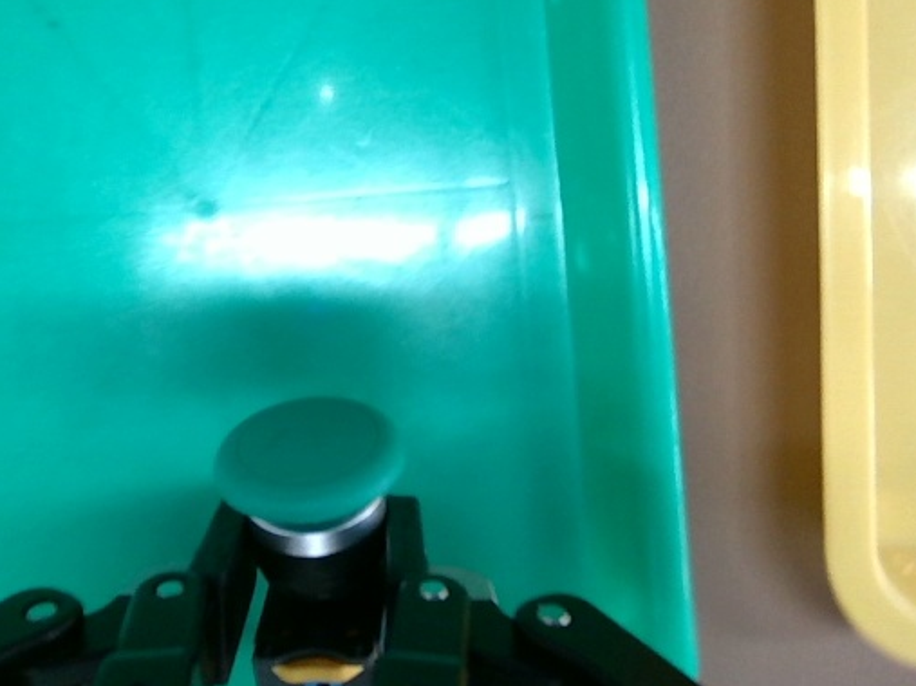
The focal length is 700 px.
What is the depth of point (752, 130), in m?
0.215
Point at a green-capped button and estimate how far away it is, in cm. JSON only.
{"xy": [308, 473], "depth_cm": 13.6}
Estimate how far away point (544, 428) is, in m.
0.211
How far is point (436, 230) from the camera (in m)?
0.210
